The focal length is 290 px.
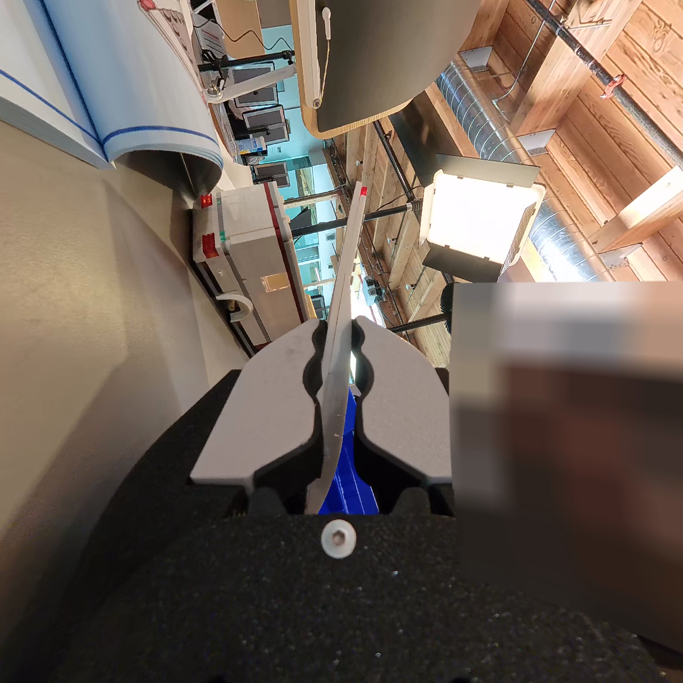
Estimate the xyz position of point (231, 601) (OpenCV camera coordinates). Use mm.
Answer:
(-16, 38, 43)

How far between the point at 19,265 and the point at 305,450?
8.1 centimetres

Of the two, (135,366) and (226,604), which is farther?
(135,366)

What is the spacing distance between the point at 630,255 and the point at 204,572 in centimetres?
319.2

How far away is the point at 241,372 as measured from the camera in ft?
0.306

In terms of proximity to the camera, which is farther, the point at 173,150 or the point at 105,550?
the point at 173,150

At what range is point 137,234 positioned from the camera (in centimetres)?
12.9

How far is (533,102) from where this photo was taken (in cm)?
225.7

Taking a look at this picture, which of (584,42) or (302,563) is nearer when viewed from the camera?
(302,563)

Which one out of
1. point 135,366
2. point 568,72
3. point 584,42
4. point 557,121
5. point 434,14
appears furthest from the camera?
point 557,121

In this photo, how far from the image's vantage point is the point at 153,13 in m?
0.098

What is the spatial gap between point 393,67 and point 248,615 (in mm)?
639

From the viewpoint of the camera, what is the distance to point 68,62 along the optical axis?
0.319 ft

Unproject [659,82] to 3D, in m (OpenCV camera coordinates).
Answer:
(1.992, -1.626, 1.822)

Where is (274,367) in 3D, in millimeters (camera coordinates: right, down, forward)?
(-22, 8, 95)

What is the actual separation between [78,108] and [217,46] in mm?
2092

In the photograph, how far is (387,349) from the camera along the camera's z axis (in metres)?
0.104

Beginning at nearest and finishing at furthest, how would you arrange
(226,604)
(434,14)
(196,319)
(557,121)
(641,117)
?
1. (226,604)
2. (196,319)
3. (434,14)
4. (641,117)
5. (557,121)

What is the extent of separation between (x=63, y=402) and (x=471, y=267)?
93.7 cm

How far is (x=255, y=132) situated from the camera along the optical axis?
2292 mm

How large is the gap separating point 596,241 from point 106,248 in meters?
2.827

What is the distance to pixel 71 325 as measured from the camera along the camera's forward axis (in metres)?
0.079

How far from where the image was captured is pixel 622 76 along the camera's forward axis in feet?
5.144
